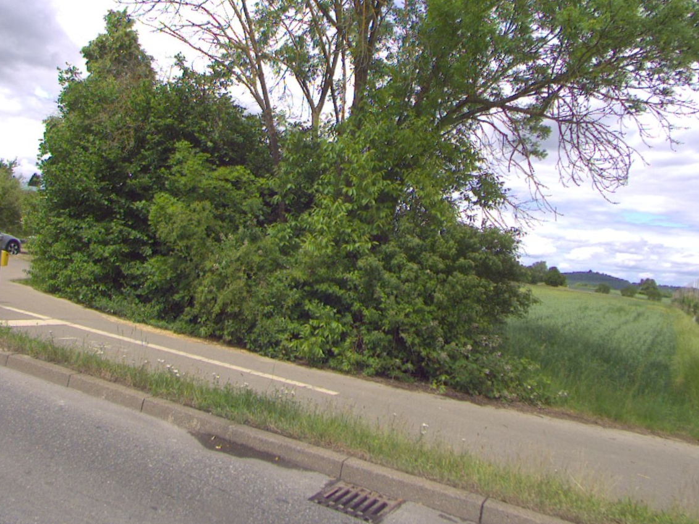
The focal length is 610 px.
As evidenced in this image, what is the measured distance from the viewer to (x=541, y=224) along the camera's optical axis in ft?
62.8

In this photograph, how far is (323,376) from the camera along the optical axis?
986cm

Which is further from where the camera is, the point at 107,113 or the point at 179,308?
the point at 107,113

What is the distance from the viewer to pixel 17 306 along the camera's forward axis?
11.4 meters

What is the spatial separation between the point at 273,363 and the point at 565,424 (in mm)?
4572

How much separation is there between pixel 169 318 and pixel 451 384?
5934 millimetres

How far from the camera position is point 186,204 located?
39.5ft

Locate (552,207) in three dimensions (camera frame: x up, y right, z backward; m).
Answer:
(0.87, 3.36, -10.68)

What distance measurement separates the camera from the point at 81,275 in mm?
13259

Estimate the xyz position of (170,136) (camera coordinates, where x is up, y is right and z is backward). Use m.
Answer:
(2.78, -4.13, -13.63)

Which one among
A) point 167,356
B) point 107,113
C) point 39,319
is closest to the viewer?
point 167,356

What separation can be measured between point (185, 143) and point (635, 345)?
1718cm

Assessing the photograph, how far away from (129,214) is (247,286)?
489 centimetres

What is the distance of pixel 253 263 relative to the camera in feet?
36.9

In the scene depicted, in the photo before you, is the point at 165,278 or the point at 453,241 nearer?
the point at 453,241

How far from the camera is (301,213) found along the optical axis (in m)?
14.0

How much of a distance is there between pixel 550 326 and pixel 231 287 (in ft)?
59.5

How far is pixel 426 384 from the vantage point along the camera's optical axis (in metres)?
10.8

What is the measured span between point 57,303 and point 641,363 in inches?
651

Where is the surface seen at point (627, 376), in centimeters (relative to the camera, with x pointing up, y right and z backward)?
(-275, 685, -1621)

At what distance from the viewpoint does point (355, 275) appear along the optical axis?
464 inches

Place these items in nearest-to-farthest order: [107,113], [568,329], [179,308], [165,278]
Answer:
[165,278], [179,308], [107,113], [568,329]

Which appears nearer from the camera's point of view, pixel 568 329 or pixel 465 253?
pixel 465 253
